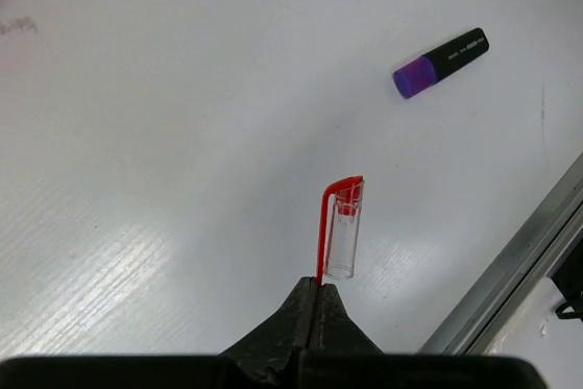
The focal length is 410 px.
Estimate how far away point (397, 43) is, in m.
0.36
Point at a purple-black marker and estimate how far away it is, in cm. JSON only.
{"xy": [448, 57], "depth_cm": 36.1}
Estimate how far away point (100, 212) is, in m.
0.28
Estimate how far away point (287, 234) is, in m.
0.33
